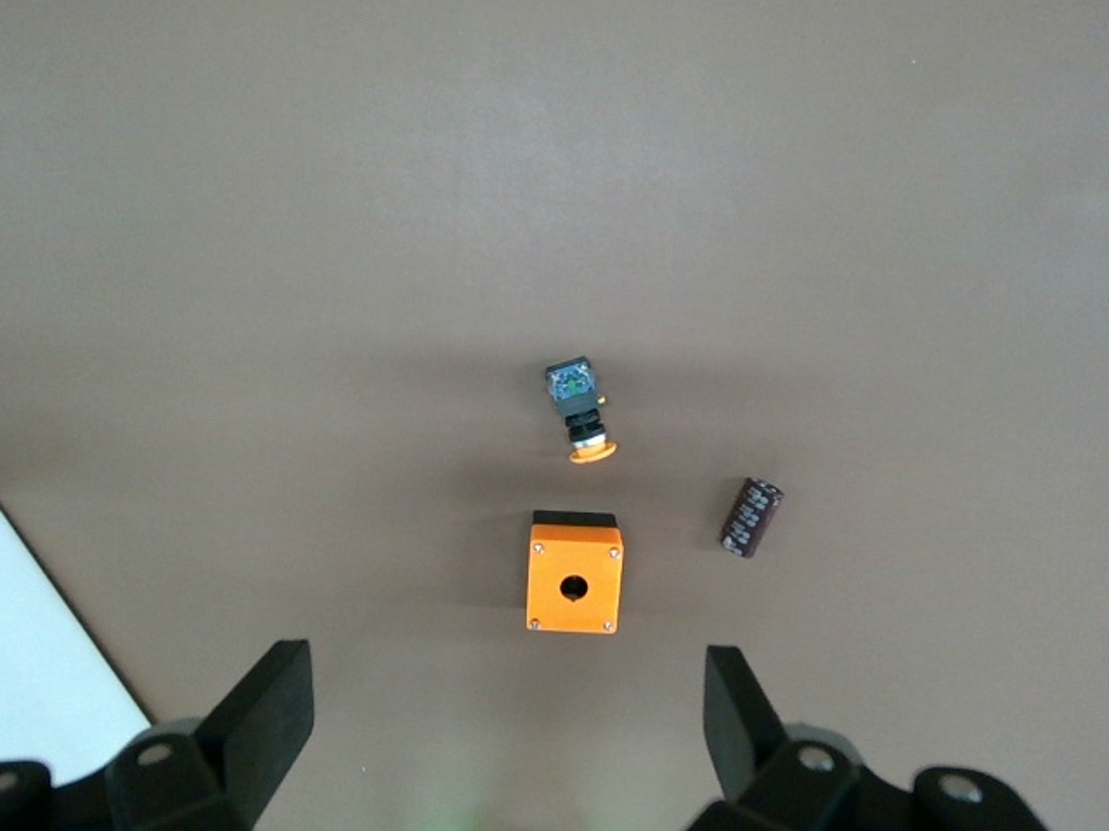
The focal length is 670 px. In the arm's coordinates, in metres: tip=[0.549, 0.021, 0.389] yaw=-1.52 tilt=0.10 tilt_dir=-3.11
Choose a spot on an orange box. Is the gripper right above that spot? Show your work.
Orange box: at (576, 553)
Where the gripper would land: (541, 389)
Gap right in the picture ≈ 0.026 m
Gap up in the picture ≈ -0.118 m
Picture right, in the arm's axes = (cos(yaw), sin(yaw)) = (cos(-1.52), sin(-1.52)) = (0.051, -0.999)
Picture up, in the arm's axes = (-sin(yaw), cos(yaw)) = (0.999, 0.051)
Move = gap right · picture right + gap up · picture up = 0.026 · (0.051, -0.999) + (-0.118) · (0.999, 0.051) = (-0.117, -0.032) m
New position = tip + move = (0.549, 0.021) + (-0.117, -0.032) = (0.432, -0.011) m
Length of the move = √((-0.117)² + (-0.032)²) = 0.121 m
Lined up (within 0.02 m)? 0.121 ≥ 0.02, so no
